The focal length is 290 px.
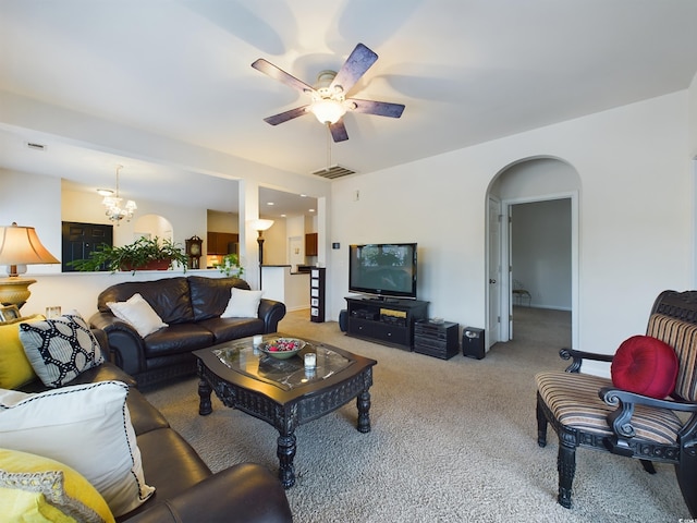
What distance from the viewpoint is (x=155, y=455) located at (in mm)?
1123

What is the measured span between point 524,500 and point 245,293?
3.07m

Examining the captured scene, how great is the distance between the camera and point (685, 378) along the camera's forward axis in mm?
1409

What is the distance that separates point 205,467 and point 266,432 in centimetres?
102

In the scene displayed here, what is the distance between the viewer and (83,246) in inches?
230

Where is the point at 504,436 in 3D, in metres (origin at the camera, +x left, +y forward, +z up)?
(-1.05, 1.97, -1.17)

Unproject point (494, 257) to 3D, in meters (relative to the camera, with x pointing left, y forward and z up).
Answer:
(-2.03, 4.07, 0.05)

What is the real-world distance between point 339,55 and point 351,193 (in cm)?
311

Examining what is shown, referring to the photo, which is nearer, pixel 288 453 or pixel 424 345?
pixel 288 453

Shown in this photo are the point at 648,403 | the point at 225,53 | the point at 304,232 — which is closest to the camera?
the point at 648,403

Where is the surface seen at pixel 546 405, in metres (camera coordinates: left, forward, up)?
(-1.11, 1.66, -0.81)

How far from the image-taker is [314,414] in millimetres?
1671

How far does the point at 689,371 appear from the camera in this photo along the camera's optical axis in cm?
139

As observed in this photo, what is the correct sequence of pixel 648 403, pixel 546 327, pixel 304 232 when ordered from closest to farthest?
pixel 648 403, pixel 546 327, pixel 304 232

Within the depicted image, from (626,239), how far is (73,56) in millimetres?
4848

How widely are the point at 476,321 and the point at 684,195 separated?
2.21 meters

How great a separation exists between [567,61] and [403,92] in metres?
1.20

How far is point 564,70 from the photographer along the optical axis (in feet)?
7.43

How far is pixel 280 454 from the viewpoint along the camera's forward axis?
5.08 ft

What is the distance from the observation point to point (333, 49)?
2018 millimetres

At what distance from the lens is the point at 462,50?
6.69 ft

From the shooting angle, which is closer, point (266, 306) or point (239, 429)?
point (239, 429)

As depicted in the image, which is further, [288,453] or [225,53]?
[225,53]
